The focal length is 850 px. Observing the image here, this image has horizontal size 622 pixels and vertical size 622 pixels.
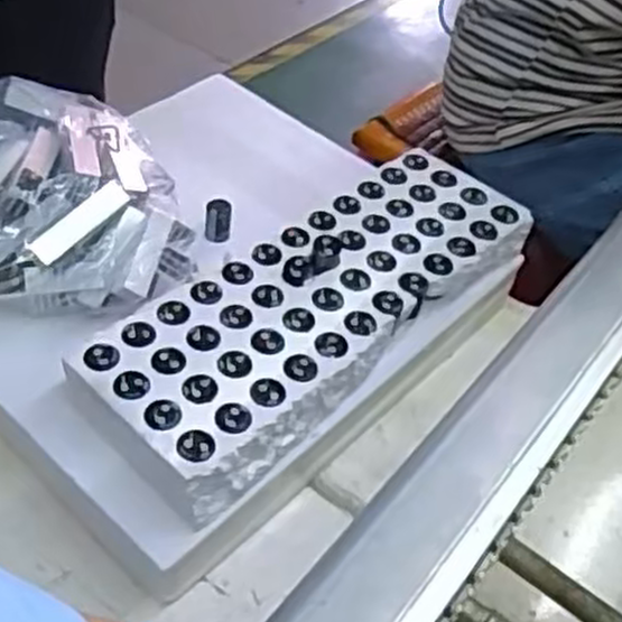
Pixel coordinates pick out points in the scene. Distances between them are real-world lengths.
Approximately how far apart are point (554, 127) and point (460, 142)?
0.11 m

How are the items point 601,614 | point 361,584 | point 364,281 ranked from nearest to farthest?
1. point 361,584
2. point 601,614
3. point 364,281

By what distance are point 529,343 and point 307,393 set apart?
0.17 m

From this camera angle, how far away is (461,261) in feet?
2.26

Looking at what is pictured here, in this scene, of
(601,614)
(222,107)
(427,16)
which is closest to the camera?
(601,614)

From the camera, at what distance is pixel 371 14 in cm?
260.7

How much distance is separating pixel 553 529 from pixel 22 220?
0.40m

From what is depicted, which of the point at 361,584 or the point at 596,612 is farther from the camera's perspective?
the point at 596,612

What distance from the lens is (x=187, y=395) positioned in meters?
0.56

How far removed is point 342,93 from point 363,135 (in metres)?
1.30

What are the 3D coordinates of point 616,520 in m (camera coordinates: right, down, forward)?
(0.182, 0.124, 0.528)

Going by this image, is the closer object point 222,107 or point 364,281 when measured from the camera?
point 364,281

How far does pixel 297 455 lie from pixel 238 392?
70 mm

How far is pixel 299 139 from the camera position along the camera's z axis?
0.87 meters

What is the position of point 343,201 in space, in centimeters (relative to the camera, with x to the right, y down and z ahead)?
(2.8, -9.4, 72.6)

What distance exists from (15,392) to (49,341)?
46mm

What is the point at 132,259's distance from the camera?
0.63 m

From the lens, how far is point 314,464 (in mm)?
631

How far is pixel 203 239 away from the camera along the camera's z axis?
2.430 ft

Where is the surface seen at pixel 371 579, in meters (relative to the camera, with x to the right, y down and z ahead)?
(0.023, 0.104, 0.341)

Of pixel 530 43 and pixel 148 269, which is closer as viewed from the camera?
pixel 148 269

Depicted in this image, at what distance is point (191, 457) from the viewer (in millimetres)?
528

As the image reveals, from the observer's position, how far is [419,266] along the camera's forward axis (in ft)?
2.22
